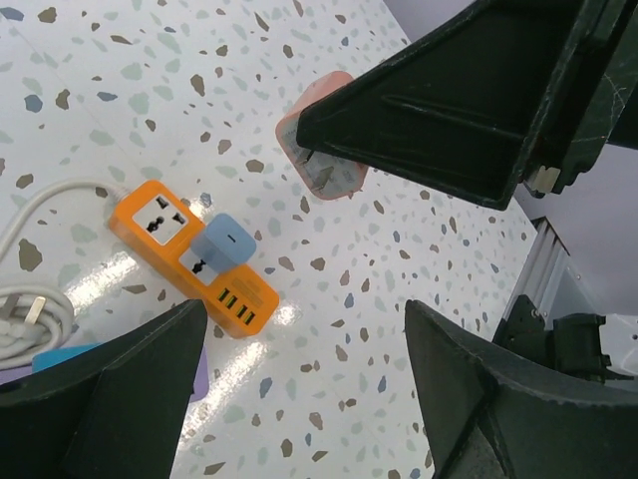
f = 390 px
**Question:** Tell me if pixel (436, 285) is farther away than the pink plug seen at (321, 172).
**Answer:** yes

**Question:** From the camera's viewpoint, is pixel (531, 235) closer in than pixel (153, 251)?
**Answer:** no

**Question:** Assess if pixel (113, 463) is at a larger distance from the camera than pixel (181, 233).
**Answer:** no

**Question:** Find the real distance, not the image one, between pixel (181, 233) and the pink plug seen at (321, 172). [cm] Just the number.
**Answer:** 20.3

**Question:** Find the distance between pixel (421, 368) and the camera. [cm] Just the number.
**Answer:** 12.5

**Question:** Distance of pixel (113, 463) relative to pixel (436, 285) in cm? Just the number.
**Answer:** 49.6

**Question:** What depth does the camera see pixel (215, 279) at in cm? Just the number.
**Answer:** 33.4

